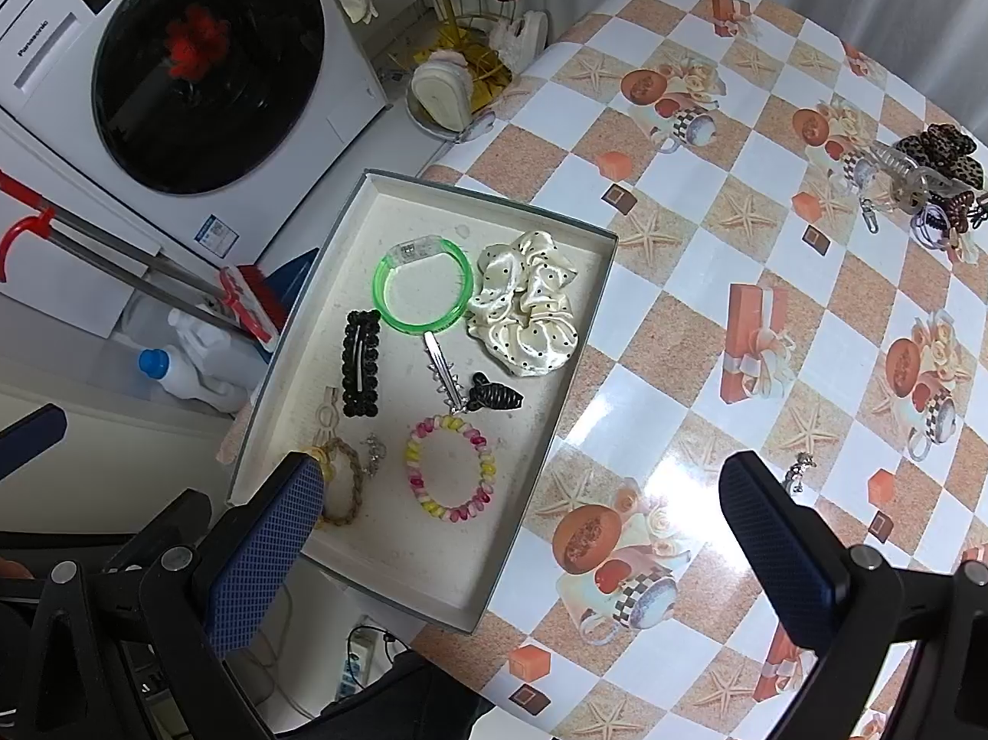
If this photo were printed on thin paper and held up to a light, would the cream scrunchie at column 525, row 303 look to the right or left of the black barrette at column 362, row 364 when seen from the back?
Left.
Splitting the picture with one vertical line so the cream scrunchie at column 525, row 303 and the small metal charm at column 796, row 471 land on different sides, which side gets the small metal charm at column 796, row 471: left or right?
Right.
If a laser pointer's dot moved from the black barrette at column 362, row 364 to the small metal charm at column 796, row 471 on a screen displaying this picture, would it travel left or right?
Right.
